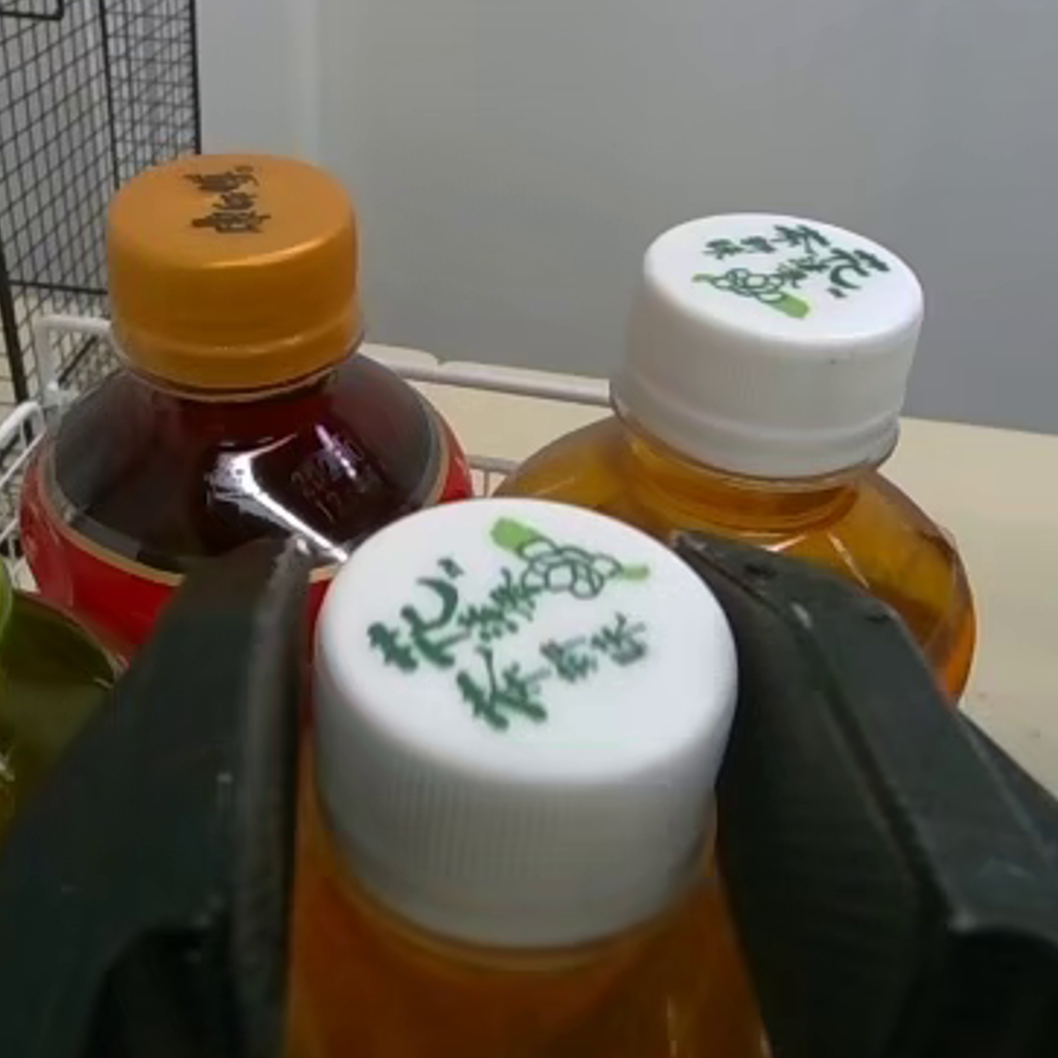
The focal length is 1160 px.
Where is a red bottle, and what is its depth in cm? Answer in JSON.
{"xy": [243, 426], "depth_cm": 14.7}
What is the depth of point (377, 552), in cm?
9.0
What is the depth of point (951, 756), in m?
0.065
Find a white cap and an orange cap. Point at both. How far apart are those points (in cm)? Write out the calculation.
White cap: at (526, 668), depth ≈ 7.8 cm
Orange cap: at (228, 246), depth ≈ 13.4 cm
Difference across the image ≈ 4.8 cm
Depth difference = 13.4 - 7.8 = 5.6 cm
Straight-line distance = √(difference across the image² + depth difference²) = √(4.8² + 5.6²) = 7.4 cm
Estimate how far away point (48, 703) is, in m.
0.114
